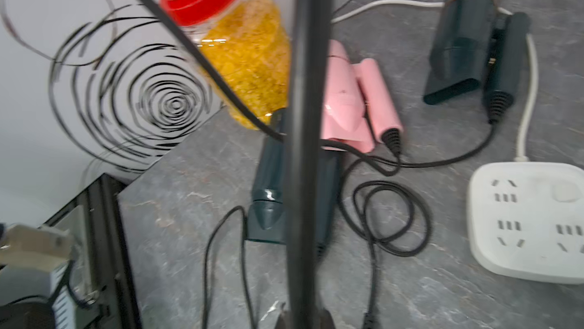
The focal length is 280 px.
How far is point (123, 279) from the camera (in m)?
0.401
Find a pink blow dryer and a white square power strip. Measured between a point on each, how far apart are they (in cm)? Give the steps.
Pink blow dryer: pixel (357, 90), depth ≈ 35.3 cm
White square power strip: pixel (541, 229), depth ≈ 23.7 cm
Difference in the image plane ≈ 19.6 cm
Depth difference = 35.3 - 23.7 = 11.6 cm
Distance = sqrt(difference in the image plane^2 + depth difference^2) = sqrt(19.6^2 + 11.6^2) = 22.8 cm
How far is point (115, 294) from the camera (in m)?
0.382
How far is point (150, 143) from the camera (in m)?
0.545
